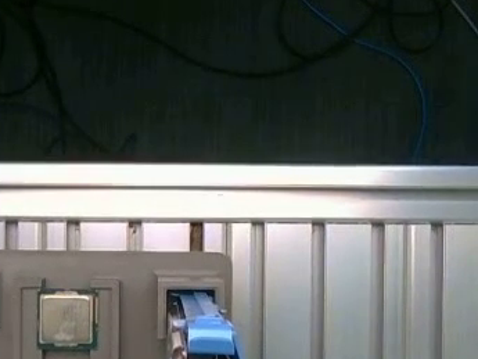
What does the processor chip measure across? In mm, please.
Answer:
32 mm.
